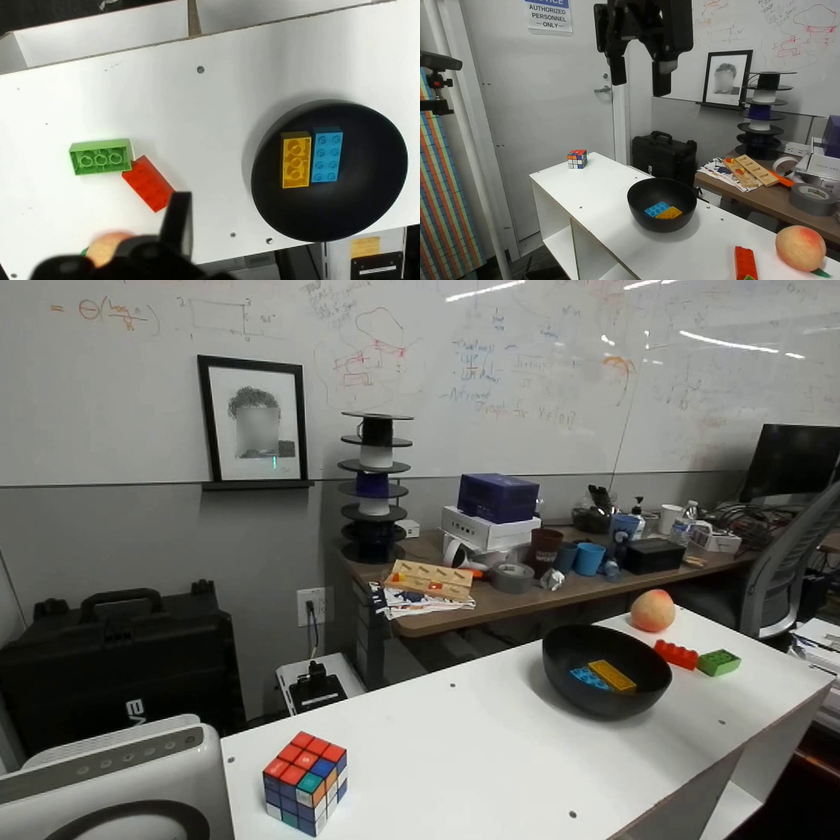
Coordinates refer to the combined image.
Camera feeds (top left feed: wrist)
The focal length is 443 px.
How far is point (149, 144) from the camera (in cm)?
51.5
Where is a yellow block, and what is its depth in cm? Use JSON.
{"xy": [296, 162], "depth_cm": 52.4}
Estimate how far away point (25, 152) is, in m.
0.509
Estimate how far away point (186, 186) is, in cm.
54.6
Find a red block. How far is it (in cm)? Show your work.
Pixel: (149, 185)
Endpoints: (138, 194), (161, 173)
Size in the image = sqrt((161 - 138)**2 + (194 - 173)**2) = 31 px
Physical size ~ 3.6 cm
Distance from the camera = focal length * physical size / size in the image = 443 * 3.6 / 31 = 51.4 cm
